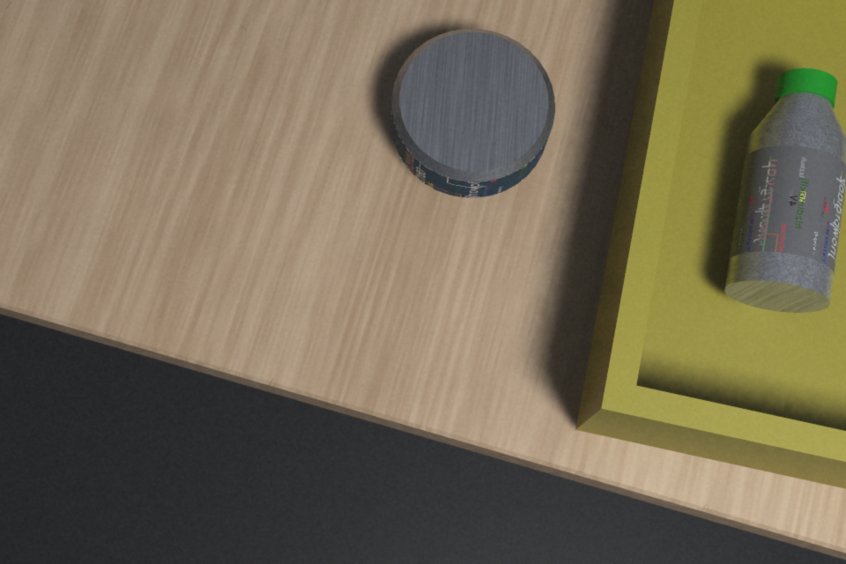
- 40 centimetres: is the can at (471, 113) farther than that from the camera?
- Yes
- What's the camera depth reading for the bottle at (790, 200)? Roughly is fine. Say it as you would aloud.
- Fifty-eight centimetres
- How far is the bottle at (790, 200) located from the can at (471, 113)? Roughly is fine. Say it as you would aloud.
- Sixteen centimetres
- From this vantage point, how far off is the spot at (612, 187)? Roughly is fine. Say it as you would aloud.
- Sixty-four centimetres
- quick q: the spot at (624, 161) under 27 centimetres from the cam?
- No
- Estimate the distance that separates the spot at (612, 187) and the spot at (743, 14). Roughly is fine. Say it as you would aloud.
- Thirteen centimetres
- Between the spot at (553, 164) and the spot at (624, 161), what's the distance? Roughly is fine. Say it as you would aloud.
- Four centimetres
